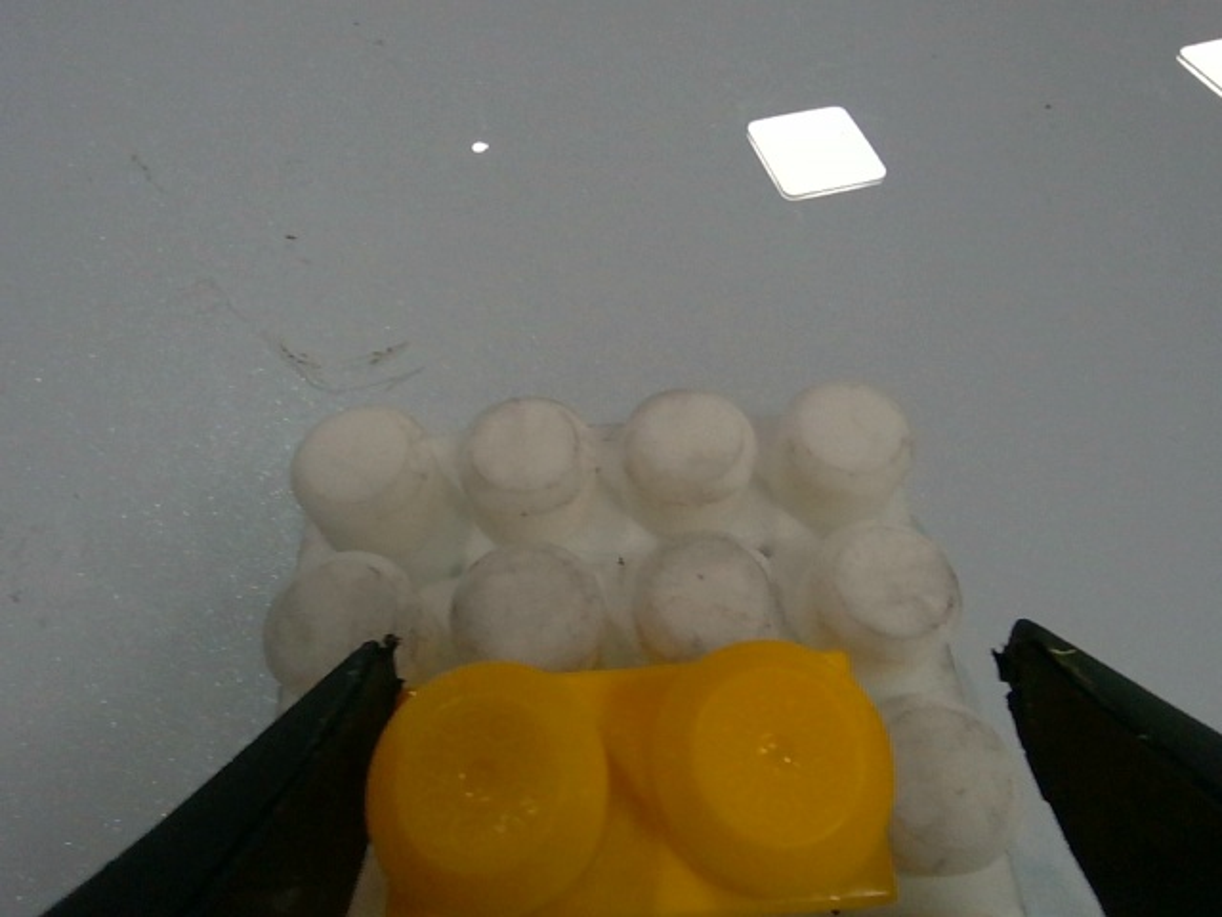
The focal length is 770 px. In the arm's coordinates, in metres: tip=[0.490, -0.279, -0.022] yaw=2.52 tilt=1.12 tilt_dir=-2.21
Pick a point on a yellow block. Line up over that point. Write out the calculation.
Yellow block: at (631, 774)
Where the gripper would land: (660, 678)
Offset right in the image ≈ -0.007 m
Offset up in the image ≈ -0.020 m
Image right, in the arm's axes = (cos(yaw), sin(yaw)) = (cos(2.52), sin(2.52)) = (-0.813, 0.582)
Image up, in the arm's axes = (-sin(yaw), cos(yaw)) = (-0.582, -0.813)
Move = offset right × image right + offset up × image up = -0.007 × (-0.813, 0.582) + (-0.020) × (-0.582, -0.813) = (0.017, 0.012) m
New position = tip + move = (0.490, -0.279) + (0.017, 0.012) = (0.507, -0.267) m
Distance to move = √(0.017² + 0.012²) = 0.021 m
Lined up already (within 0.02 m)? 0.021 ≥ 0.02, so no
